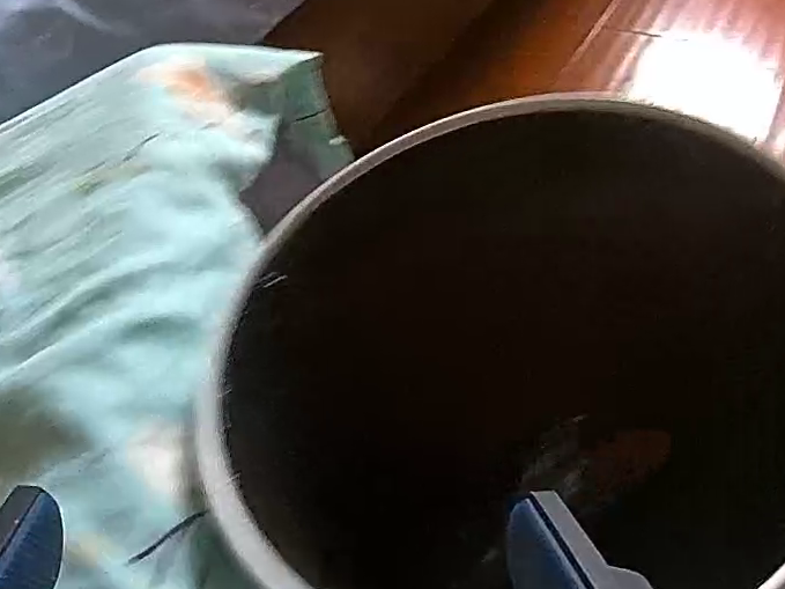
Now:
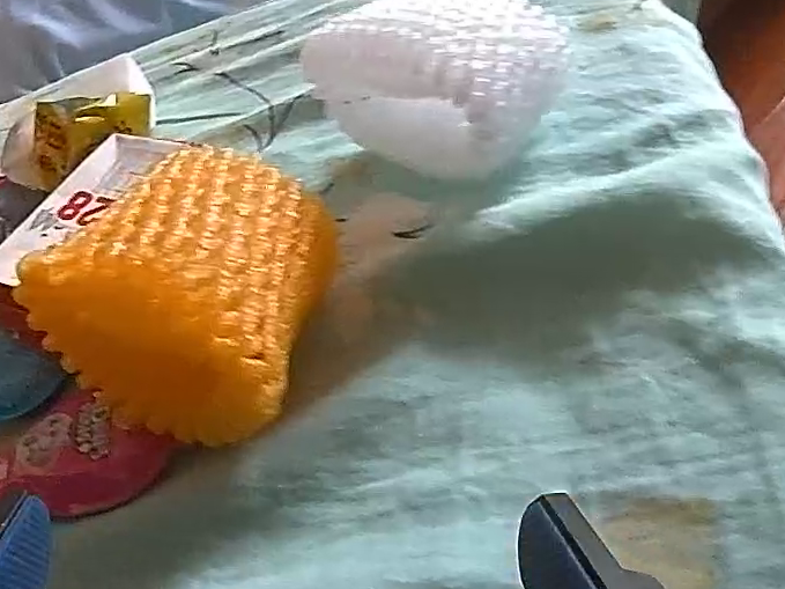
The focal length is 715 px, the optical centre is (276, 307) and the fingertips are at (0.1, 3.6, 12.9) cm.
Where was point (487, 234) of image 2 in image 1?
out of view
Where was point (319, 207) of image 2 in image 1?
out of view
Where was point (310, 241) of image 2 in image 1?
out of view
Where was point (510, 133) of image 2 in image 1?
out of view
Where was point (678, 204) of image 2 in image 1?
[24, 402]
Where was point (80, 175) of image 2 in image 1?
out of view
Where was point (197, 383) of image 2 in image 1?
out of view
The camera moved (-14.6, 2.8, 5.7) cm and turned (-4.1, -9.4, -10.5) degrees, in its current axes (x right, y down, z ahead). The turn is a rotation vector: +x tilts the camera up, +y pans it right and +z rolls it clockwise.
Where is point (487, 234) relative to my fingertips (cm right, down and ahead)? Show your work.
Same point in image 1: out of view, so can't triangulate
Depth by eye ≈ 18.5 cm
Right of the camera ≈ 5.7 cm
Down from the camera ≈ -2.0 cm
Offset = (right, down, depth) - fingertips = (5.7, -2.0, 18.5) - (0.1, 3.6, 12.9) = (5.6, -5.6, 5.6) cm
Would closing now pinch that exact spot? no
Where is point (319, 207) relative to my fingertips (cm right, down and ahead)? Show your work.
Same point in image 1: out of view, so can't triangulate
Depth by eye ≈ 19.2 cm
Right of the camera = (x - centre x) × depth / focal length = (319 - 276) × 19.2 / 715 = 1.2 cm
Down from the camera = (y - centre y) × depth / focal length = (207 - 307) × 19.2 / 715 = -2.7 cm
Offset = (right, down, depth) - fingertips = (1.2, -2.7, 19.2) - (0.1, 3.6, 12.9) = (1.1, -6.3, 6.3) cm
Would closing now pinch that exact spot? no
